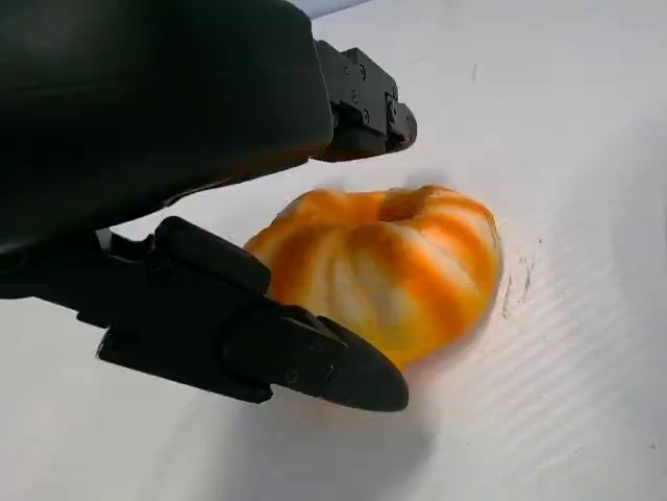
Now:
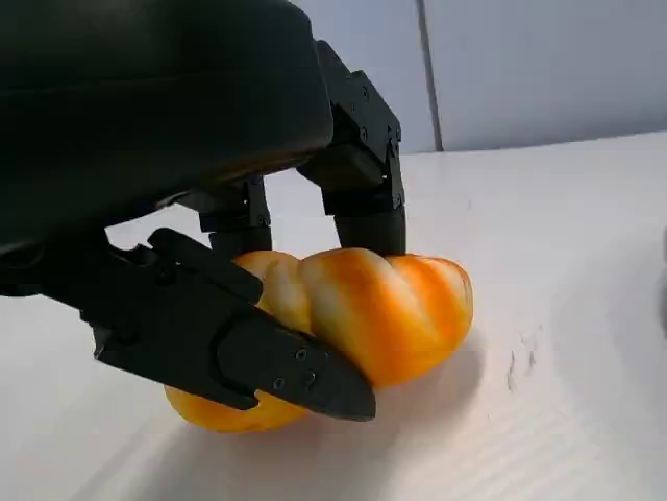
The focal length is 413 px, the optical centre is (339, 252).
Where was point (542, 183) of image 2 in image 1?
[562, 27]
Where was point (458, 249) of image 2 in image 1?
[460, 141]
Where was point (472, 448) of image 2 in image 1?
[467, 381]
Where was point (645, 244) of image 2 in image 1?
out of view
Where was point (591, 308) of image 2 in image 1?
[597, 213]
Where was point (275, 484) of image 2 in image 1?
[302, 421]
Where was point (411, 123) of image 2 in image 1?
out of view
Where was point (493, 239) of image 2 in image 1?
[499, 122]
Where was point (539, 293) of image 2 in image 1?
[543, 196]
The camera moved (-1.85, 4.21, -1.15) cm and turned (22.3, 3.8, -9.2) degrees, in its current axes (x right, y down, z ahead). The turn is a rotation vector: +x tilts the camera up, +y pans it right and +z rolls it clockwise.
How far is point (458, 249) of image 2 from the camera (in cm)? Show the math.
Same point in image 1: (460, 141)
Lens distortion: small
With the camera's turn undone = (460, 141) rotated by (-22.3, -3.8, 9.2) degrees = (431, 322)
Shift in y = 322 − 249 = 73 px
Pixels from centre = 322 − 252 = 70 px
Depth = (focal length × move down − pixels from centre × move ahead) / shift = (413 × 4.21 − 70 × (-1.15)) / 73 = (1738.73 − (-80.5)) / 73 = 1819.23 / 73 = 24.9 cm
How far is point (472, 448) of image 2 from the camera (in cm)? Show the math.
Same point in image 1: (467, 381)
Lens distortion: small
With the camera's turn undone = (467, 381) rotated by (-22.3, -3.8, 9.2) degrees = (423, 612)
Shift in y = 612 − 448 = 164 px
Pixels from centre = 612 − 252 = 360 px
Depth = (focal length × move down − pixels from centre × move ahead) / shift = (413 × 4.21 − 360 × (-1.15)) / 164 = (1738.73 − (-414)) / 164 = 2152.73 / 164 = 13.1 cm
